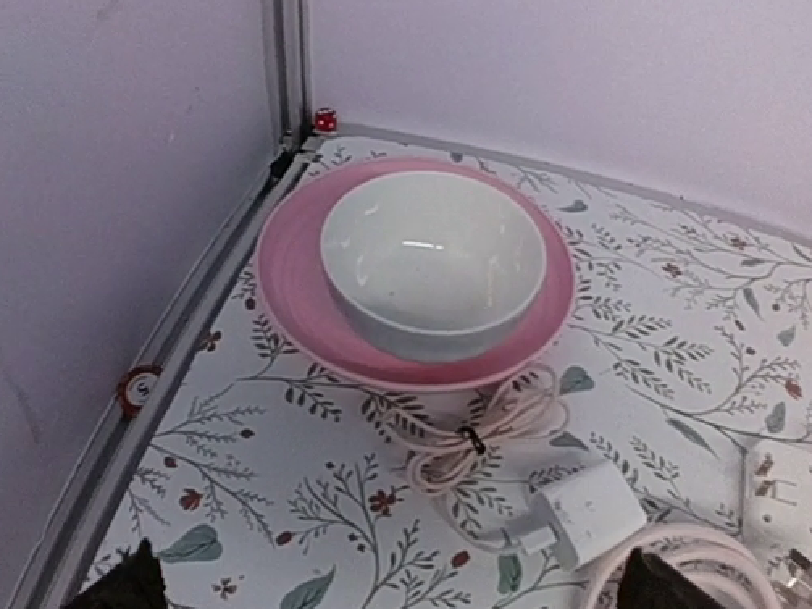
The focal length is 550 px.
### Along the gripper's pointing direction, would the pink plate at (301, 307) lie beyond a 30 cm advance? True or false?
false

### Quick one: lateral offset from the jaws to the pink plate? Roughly is fine. Answer in a sentence.
For the fingers to line up with the pink plate, the hand should shift 5 cm to the left.

### Tell me the distance between the camera and the white bowl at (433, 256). Roughly is fine. Answer in a sentence.
The z-distance from the camera to the white bowl is 32 cm.

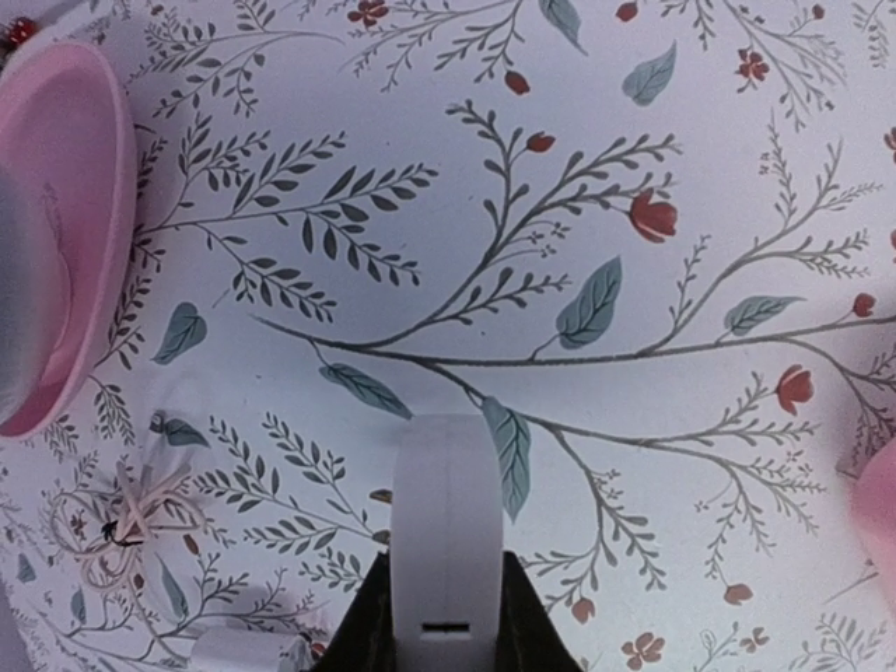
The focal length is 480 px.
### Along the gripper's pointing direction, would the pink plate at (66, 126) lie beyond a 6 cm advance? True or false?
true

### Quick one: lateral offset from the jaws to the pink plate at (66, 126)? Roughly is fine. Answer in a sentence.
For the fingers to line up with the pink plate at (66, 126), the hand should shift 19 cm to the left.

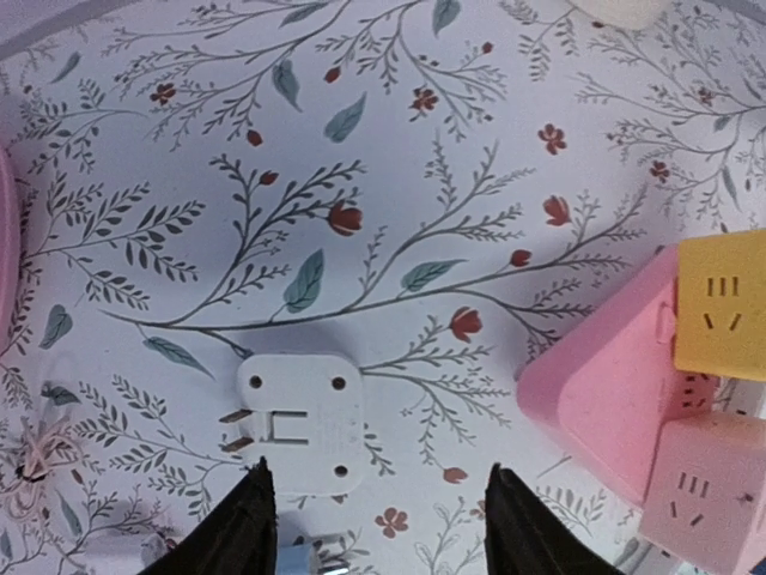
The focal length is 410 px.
### Along the gripper's pointing direction, would the yellow cube at (722, 268) lie beyond a 10 cm advance? True or false?
false

### Quick one: lateral offset from the jaws to the yellow cube at (722, 268)? Roughly is fine. Answer in a sentence.
For the fingers to line up with the yellow cube at (722, 268), the hand should shift 14 cm to the right.

